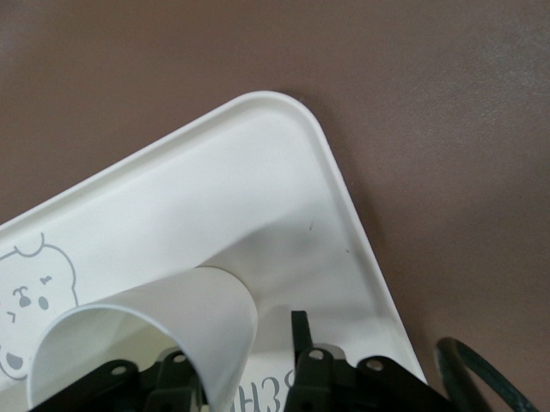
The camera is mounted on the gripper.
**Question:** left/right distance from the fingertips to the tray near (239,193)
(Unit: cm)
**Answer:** 1.0 centimeters left.

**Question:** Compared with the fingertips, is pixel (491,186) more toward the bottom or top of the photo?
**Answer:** Top.

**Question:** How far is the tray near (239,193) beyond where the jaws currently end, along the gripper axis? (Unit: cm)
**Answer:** 2.9 centimeters.

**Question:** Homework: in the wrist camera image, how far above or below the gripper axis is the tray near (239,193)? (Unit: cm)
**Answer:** 6.5 centimeters up.

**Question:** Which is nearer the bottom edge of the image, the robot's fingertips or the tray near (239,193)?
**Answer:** The robot's fingertips.

